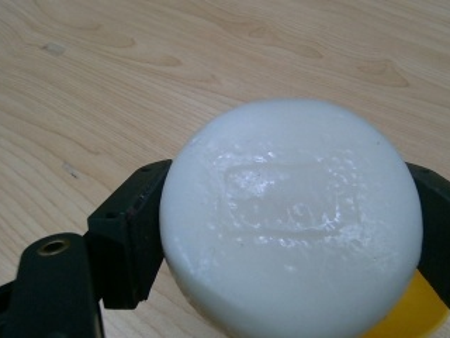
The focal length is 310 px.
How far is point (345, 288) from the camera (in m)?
0.064
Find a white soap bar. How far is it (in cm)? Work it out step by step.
Position in the image: (291, 214)
Opposite edges: (161, 218), (419, 218)
Size in pixels = 419 − 161 = 258 px
Actual size ≈ 6.2 cm
Distance = focal length × actual size / size in pixels = 310 × 6.2 / 258 = 7.4 cm
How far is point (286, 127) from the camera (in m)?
0.080
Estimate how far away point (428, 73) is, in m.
0.227
